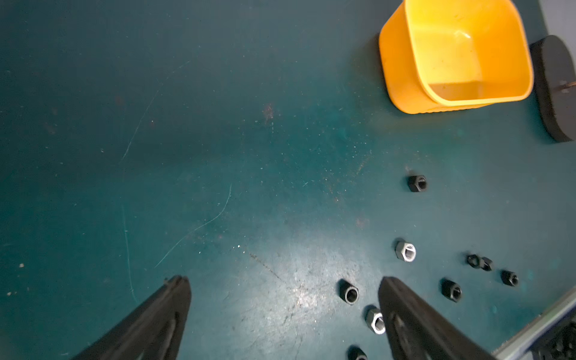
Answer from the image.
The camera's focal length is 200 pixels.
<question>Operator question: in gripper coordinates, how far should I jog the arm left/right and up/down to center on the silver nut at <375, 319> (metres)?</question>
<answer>0.116 meters right, then 0.185 meters down</answer>
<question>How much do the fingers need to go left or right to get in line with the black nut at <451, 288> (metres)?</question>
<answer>0.247 meters right</answer>
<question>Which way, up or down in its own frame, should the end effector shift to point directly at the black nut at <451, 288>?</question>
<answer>down</answer>
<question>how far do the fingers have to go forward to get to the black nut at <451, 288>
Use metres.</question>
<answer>about 0.133 meters</answer>
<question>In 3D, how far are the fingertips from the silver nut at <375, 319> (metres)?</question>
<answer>about 0.237 meters</answer>
